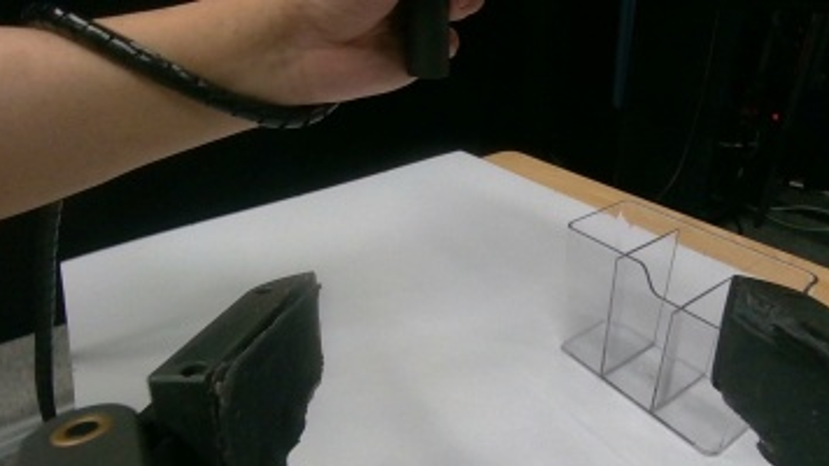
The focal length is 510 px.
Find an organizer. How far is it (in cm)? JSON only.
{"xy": [641, 301], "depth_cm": 28.9}
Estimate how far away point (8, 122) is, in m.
0.216
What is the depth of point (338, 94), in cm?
26.3
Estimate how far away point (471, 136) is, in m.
1.651
